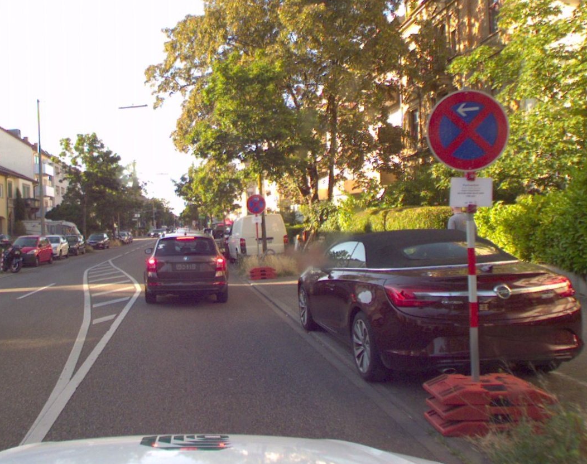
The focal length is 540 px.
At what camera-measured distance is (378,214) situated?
752 inches

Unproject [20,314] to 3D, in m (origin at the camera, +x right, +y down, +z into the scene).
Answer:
(-5.20, 1.55, 9.45)

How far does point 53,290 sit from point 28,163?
56685mm

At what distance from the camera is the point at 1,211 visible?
49.9 metres

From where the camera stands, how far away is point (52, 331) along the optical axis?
7.62 m

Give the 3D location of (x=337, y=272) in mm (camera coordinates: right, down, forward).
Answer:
(439, 490, 6761)

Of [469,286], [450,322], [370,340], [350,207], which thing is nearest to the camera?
[469,286]

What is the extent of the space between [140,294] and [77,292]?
174 centimetres

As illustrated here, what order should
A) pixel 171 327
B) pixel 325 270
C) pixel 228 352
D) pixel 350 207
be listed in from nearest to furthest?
pixel 228 352 < pixel 325 270 < pixel 171 327 < pixel 350 207

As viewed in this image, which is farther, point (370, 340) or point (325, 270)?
point (325, 270)

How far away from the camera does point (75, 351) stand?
250 inches

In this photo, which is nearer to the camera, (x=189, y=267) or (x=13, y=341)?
(x=13, y=341)

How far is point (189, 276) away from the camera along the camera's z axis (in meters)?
10.2

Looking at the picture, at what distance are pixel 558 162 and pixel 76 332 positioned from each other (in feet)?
35.3

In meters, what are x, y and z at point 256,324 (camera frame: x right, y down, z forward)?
(-0.67, 1.45, 8.64)

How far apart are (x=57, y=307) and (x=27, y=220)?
176 feet

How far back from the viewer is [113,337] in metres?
7.28

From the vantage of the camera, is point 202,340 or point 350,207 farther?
point 350,207

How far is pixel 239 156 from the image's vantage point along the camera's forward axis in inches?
766

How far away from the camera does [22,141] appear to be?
61.9 m

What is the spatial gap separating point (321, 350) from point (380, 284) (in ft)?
6.76

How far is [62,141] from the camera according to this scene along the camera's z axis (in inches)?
1507

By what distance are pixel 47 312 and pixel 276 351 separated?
16.5 feet
